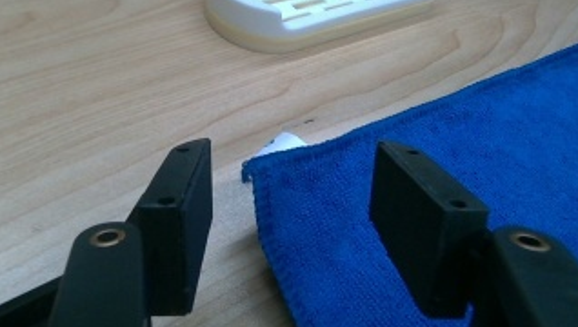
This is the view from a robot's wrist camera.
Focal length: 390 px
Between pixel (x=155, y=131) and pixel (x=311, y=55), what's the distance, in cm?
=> Straight line: 9.6 centimeters.
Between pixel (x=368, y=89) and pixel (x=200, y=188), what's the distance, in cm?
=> Straight line: 14.0 centimeters.
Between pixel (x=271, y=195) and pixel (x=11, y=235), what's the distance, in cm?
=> Straight line: 8.7 centimeters.
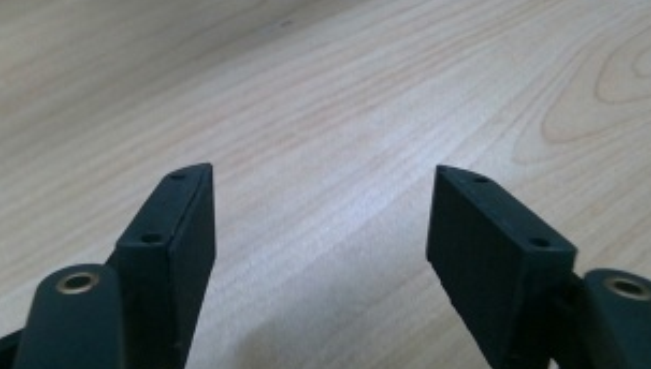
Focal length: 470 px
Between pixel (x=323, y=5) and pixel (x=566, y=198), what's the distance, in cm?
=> Straight line: 12.6 centimeters.
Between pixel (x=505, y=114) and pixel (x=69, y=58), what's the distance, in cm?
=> Straight line: 17.4 centimeters.
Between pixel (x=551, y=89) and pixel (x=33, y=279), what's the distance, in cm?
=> Straight line: 18.4 centimeters.
